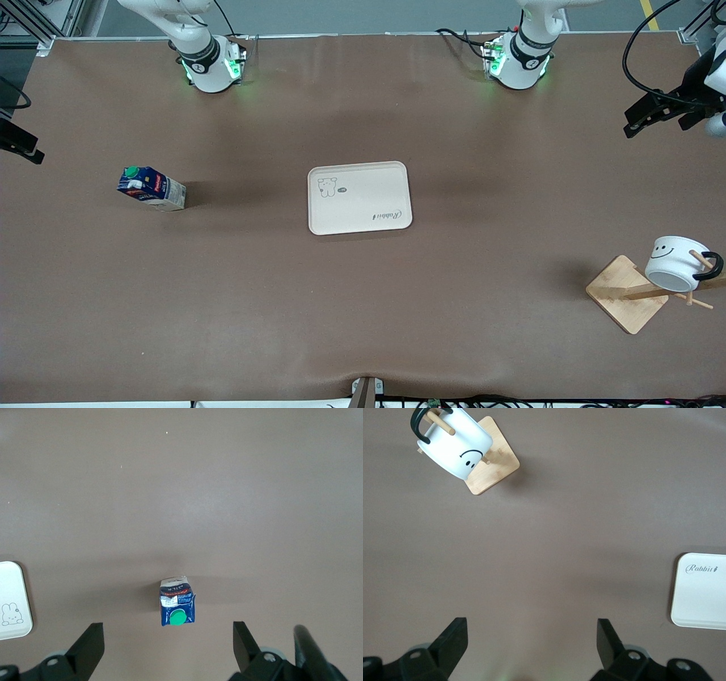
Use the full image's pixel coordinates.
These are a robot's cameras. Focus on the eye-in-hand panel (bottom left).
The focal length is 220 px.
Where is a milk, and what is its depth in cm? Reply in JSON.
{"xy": [177, 608], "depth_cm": 43.8}
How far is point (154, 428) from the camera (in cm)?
59.8
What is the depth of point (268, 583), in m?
0.647
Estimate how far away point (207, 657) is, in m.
0.662
